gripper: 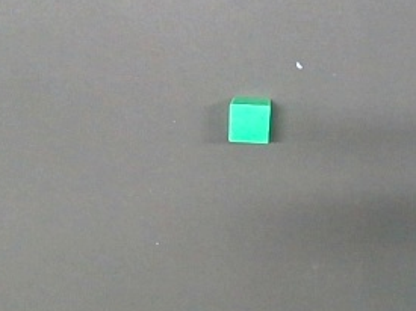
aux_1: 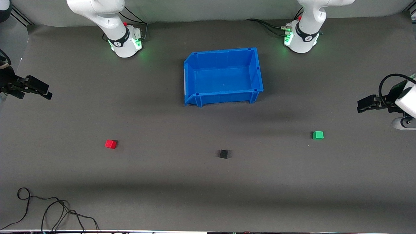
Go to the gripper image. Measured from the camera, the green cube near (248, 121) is 21 inches away.
